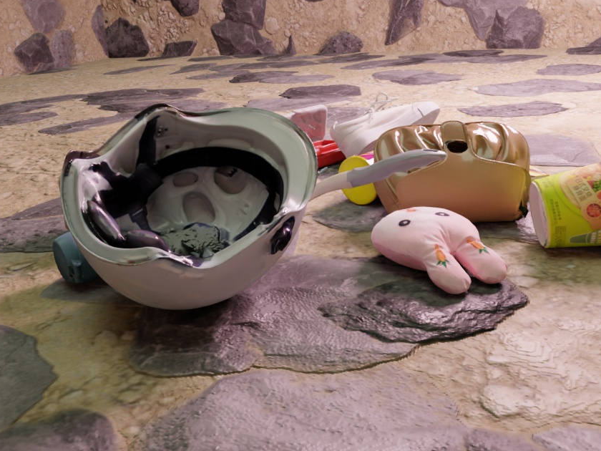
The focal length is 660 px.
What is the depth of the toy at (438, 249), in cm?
72.6
